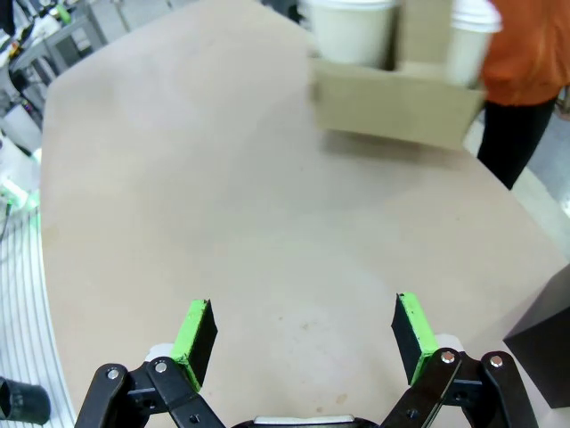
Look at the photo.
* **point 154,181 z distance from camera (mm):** 432
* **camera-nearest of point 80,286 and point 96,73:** point 80,286
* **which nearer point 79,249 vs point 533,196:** point 79,249
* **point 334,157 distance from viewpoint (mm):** 408
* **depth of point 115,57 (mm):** 674
